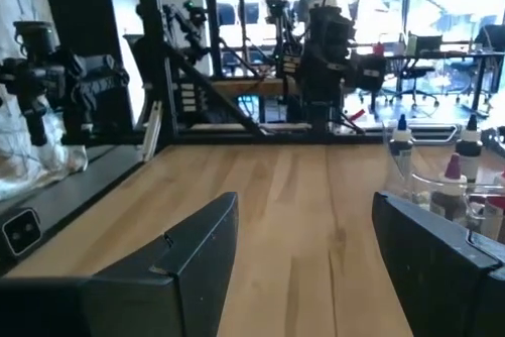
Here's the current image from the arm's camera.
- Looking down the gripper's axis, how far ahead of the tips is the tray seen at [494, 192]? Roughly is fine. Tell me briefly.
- Around 19 cm forward.
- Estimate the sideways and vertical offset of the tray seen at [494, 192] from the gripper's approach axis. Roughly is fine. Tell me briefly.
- You'd move 20 cm right and 9 cm down.
